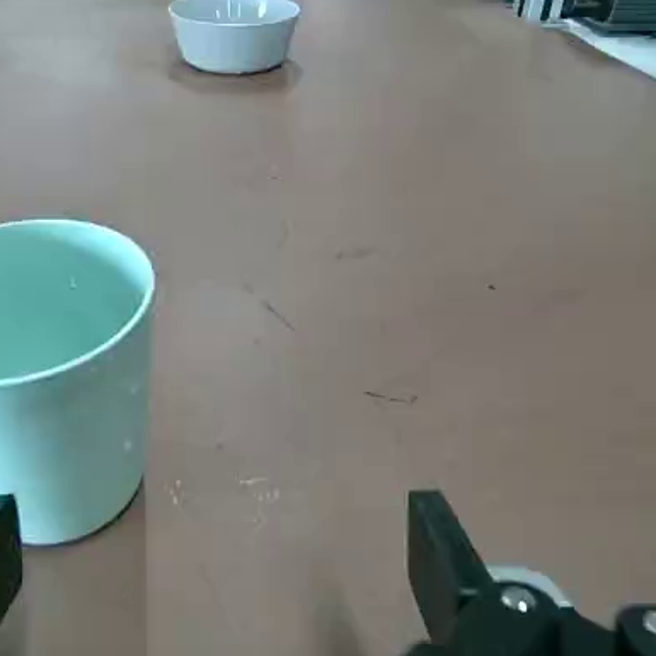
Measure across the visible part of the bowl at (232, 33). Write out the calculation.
Actual span ≈ 10.1 cm
Edge pixels: (176, 33), (292, 33)
Apparent span = 292 - 176 = 116 px
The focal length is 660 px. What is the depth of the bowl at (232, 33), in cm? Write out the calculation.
Depth = focal length · actual span / apparent span = 660 · 10.1 / 116 = 57.5 cm
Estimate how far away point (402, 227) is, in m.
0.375
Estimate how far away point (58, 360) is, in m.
0.241
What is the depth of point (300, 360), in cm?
28.2
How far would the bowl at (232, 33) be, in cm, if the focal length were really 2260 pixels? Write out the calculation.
Depth = focal length · actual span / apparent span = 2260 · 10.1 / 116 = 196.8 cm
